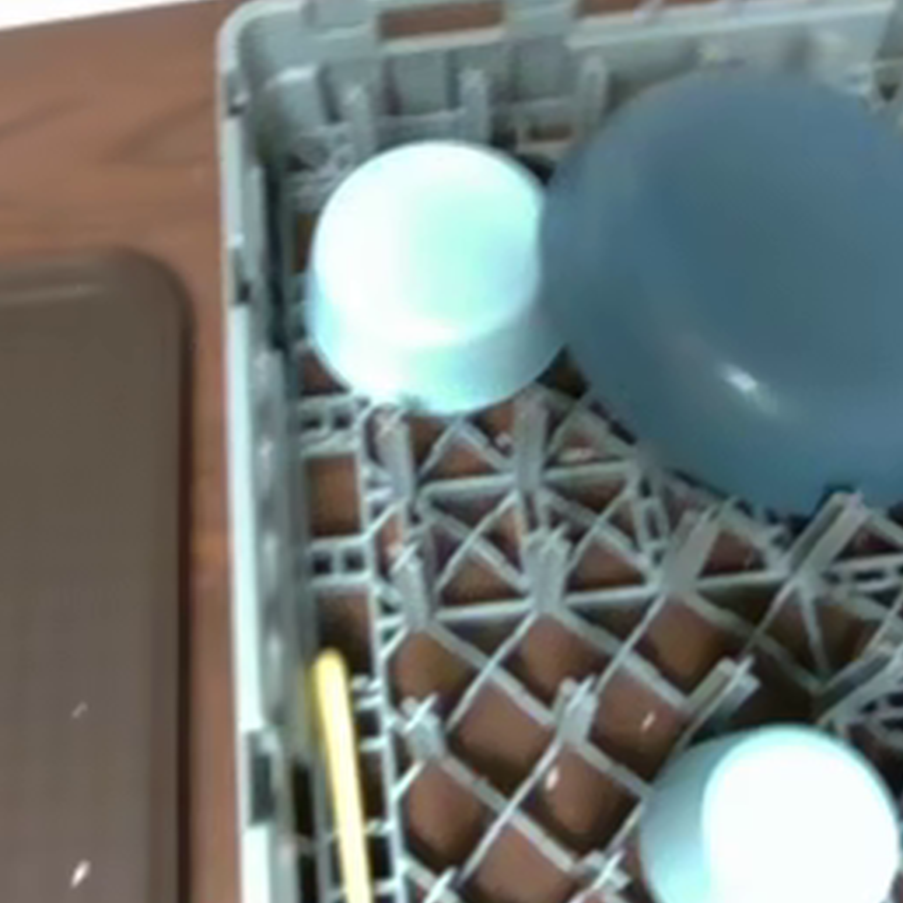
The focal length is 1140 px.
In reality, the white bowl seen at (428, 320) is 92 mm wide.
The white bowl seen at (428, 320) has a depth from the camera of 443 mm.
